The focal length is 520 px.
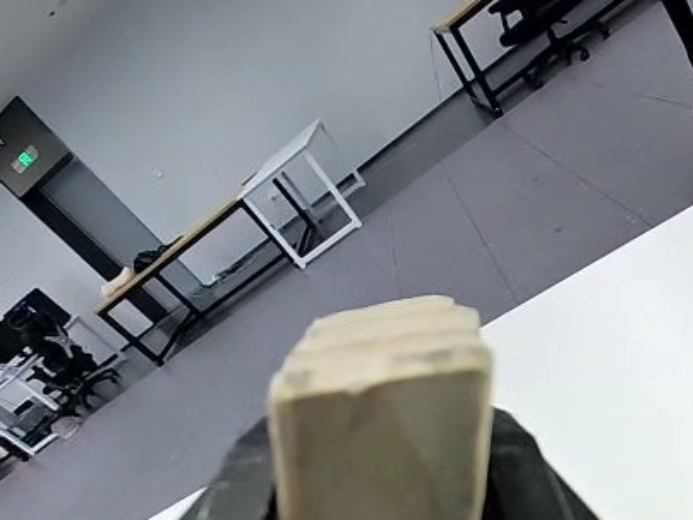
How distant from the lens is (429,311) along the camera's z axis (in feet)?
0.23

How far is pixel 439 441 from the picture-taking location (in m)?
0.06

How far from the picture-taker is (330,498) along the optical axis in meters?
0.06

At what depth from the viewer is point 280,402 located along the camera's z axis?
0.188 feet

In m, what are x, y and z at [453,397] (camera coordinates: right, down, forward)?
(0.012, 0.015, 0.055)

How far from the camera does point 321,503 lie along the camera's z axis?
56mm

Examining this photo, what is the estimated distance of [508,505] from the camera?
5.6cm

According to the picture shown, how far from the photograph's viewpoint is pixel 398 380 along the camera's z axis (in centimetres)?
5.5

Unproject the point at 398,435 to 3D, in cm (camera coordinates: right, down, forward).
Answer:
(0.6, 1.9, 5.5)

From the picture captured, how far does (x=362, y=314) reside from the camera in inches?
2.87

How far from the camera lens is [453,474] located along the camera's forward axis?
0.182ft
